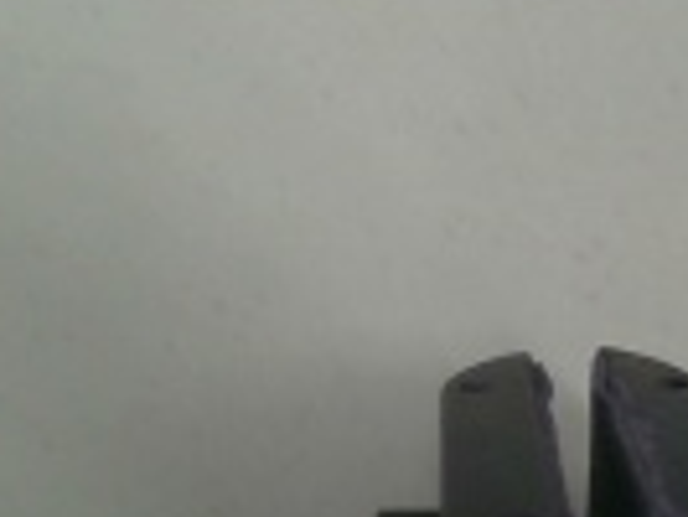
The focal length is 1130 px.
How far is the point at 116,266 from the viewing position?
0.440ft

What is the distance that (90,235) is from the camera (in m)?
0.14

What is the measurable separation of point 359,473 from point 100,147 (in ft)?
0.16

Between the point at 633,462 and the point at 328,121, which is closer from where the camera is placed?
the point at 633,462

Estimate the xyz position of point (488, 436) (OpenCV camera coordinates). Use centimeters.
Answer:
(1.1, 1.4, 8.6)

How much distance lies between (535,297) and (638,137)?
2.2 cm

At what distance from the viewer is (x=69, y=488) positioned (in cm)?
13.0

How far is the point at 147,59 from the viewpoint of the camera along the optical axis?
139mm

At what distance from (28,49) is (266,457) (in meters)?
0.06

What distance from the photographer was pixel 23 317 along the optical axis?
13.5cm

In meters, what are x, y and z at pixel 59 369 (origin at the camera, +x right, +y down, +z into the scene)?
(-0.032, 0.013, 0.133)

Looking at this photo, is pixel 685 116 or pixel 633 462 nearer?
pixel 633 462

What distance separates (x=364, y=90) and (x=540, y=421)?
0.187 ft

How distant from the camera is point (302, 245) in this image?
131 millimetres

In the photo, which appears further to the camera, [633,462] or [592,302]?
[592,302]

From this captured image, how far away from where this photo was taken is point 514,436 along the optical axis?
8.6cm

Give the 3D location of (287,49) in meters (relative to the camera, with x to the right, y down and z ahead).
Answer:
(-0.006, -0.024, 0.136)

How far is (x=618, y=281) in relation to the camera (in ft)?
0.40

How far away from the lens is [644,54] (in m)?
0.13

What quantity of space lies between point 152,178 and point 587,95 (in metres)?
0.05
